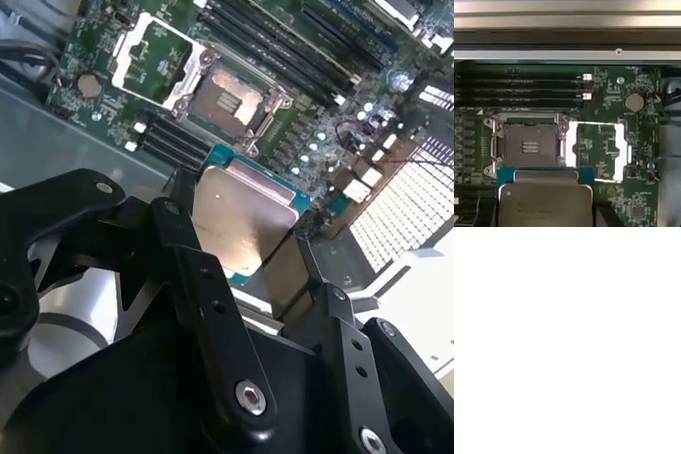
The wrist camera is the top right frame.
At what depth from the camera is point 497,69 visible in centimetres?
37.1

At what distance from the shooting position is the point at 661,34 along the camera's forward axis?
239 millimetres

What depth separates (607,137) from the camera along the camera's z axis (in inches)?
15.38

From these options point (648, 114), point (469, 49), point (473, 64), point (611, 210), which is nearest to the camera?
point (611, 210)

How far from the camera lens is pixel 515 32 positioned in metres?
0.228

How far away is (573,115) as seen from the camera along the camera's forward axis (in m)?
0.384

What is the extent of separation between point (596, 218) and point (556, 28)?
0.130 meters

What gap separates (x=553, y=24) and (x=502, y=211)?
0.131m

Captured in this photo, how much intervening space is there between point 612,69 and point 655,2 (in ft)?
0.498

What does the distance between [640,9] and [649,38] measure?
0.83 inches

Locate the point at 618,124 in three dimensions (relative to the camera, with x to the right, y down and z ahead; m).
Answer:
(0.051, 0.011, 0.362)

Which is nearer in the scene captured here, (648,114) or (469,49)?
(469,49)

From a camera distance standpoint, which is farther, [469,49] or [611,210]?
[469,49]

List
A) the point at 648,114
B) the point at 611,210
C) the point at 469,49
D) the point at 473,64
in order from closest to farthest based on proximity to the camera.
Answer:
1. the point at 611,210
2. the point at 469,49
3. the point at 473,64
4. the point at 648,114

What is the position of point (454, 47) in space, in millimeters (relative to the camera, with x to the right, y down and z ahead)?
(-76, -45, 222)

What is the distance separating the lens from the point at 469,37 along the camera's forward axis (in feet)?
0.730

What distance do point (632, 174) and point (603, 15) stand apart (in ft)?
0.698

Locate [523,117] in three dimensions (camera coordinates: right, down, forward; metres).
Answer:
(-0.050, 0.004, 0.377)

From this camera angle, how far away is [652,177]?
398 millimetres

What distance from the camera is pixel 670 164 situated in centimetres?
41.6

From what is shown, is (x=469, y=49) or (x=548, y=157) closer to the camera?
(x=469, y=49)

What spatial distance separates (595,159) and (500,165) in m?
0.106

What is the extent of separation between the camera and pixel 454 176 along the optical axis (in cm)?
37.2
